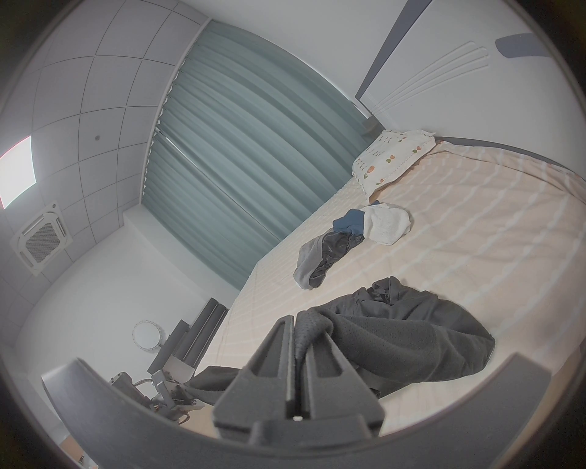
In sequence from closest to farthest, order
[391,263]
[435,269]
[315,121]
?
[435,269]
[391,263]
[315,121]

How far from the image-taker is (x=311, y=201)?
175.5 centimetres

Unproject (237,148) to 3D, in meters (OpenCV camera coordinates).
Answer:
(-0.620, -0.971, 1.598)

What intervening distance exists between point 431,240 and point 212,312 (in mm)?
3059

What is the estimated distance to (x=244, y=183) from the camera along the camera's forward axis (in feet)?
5.941

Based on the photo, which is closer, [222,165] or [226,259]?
[222,165]

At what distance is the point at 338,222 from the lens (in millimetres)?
627

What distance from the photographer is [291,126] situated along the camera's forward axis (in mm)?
1381

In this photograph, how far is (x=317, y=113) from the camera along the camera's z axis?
1.275m

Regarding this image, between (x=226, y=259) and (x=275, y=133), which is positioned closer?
(x=275, y=133)

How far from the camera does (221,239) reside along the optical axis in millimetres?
2385

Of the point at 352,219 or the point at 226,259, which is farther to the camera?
the point at 226,259

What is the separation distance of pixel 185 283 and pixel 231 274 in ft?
2.991

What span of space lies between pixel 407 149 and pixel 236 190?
1.798 meters

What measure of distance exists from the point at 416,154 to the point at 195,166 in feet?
7.544

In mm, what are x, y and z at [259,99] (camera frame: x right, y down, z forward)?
(-333, -1370, 1278)

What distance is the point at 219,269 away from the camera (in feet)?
9.240

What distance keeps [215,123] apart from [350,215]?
1877mm

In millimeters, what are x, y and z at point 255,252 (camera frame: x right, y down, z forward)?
(-567, 258, 2349)

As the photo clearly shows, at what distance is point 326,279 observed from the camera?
58.8 cm

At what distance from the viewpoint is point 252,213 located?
2.005 m

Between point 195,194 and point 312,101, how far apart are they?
1.923m

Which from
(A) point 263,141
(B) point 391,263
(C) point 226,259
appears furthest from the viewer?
(C) point 226,259
